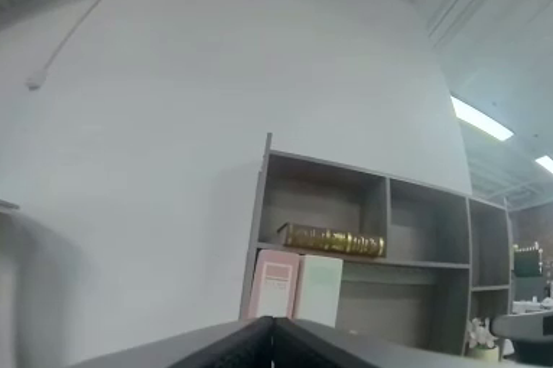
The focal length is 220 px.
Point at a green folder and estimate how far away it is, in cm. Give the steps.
Position in the image: (322, 290)
Edges: (297, 287), (339, 293)
Apparent span = sqrt((339 - 297)^2 + (293 - 287)^2) = 42 px
Real span: about 6.3 cm
Depth = focal length * real span / apparent span = 220 * 6.3 / 42 = 33.0 cm
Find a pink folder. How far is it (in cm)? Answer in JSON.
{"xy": [276, 287], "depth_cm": 30.6}
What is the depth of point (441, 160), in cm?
72.7
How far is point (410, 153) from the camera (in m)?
0.71
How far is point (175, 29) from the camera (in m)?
0.72
